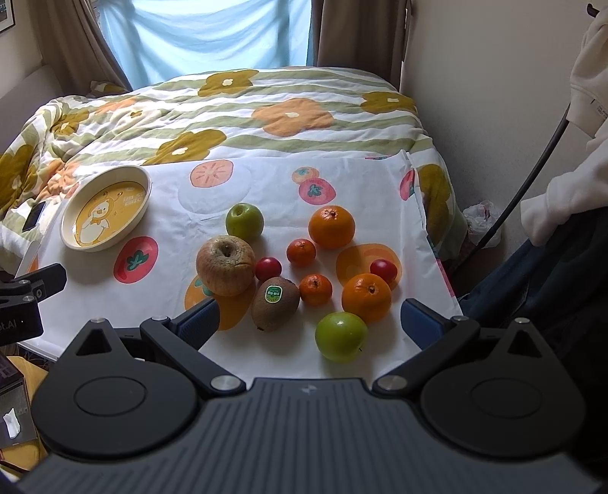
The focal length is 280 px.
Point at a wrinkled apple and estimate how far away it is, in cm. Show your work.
Pixel: (225, 264)
Opposite edges: (223, 296), (227, 234)
Size in the image = sqrt((227 - 223)^2 + (296 - 234)^2) = 62 px
Physical size: about 7.3 cm
Depth = focal length * physical size / size in the image = 280 * 7.3 / 62 = 33.0 cm
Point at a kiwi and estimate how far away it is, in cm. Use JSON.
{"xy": [276, 303], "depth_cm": 29.7}
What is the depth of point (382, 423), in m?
0.044
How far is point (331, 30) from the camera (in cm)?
120.7
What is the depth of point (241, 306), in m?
0.331
